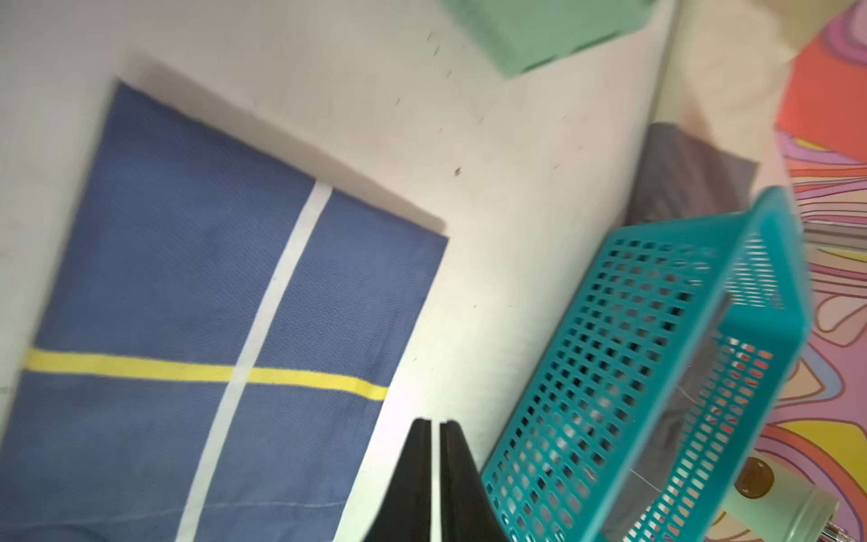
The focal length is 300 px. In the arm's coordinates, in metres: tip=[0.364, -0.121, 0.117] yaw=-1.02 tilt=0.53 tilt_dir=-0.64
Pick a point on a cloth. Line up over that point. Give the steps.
Cloth: pixel (197, 213)
Spot straight below the gripper: (351, 309)
Error right in the picture ≈ -0.067 m
Error up in the picture ≈ 0.059 m
Picture right, in the arm's axes = (cos(yaw), sin(yaw)) = (cos(-1.02), sin(-1.02)) = (0.523, -0.852)
Picture up, in the arm's axes = (-sin(yaw), cos(yaw)) = (0.852, 0.523)
Move = error right · picture right + error up · picture up = -0.067 · (0.523, -0.852) + 0.059 · (0.852, 0.523) = (0.015, 0.088) m
Target = tip + move = (0.364, -0.121) + (0.015, 0.088) = (0.379, -0.033) m
Length of the move = √(0.015² + 0.088²) = 0.089 m
Lined up before moving (within 0.02 m)? 0.089 ≥ 0.02, so no
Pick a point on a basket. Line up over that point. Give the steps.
Basket: pixel (664, 272)
Spot straight below the gripper: (351, 309)
Error right in the picture ≈ 0.211 m
Error up in the picture ≈ 0.010 m
Picture right, in the arm's axes = (cos(yaw), sin(yaw)) = (cos(-1.02), sin(-1.02)) = (0.523, -0.852)
Picture up, in the arm's axes = (-sin(yaw), cos(yaw)) = (0.852, 0.523)
Move = error right · picture right + error up · picture up = 0.211 · (0.523, -0.852) + 0.010 · (0.852, 0.523) = (0.119, -0.175) m
Target = tip + move = (0.364, -0.121) + (0.119, -0.175) = (0.483, -0.296) m
Length of the move = √(0.119² + (-0.175)²) = 0.212 m
Lined up before moving (within 0.02 m)? 0.212 ≥ 0.02, so no
